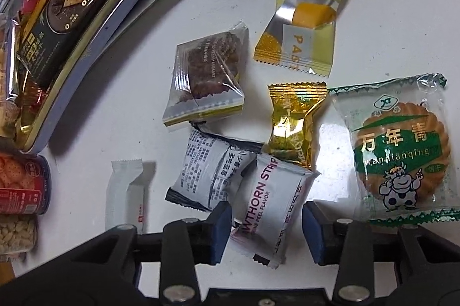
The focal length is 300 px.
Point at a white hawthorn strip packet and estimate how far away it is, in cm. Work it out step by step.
Pixel: (278, 191)
Edge pixels: (246, 203), (292, 218)
Apparent size = sqrt((292 - 246)^2 + (218 - 203)^2) = 48 px
Real size ≈ 2.7 cm
Depth = focal length * real size / apparent size = 300 * 2.7 / 48 = 16.9 cm
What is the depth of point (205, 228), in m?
0.098
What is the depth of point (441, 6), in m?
0.154
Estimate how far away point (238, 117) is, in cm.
19.6
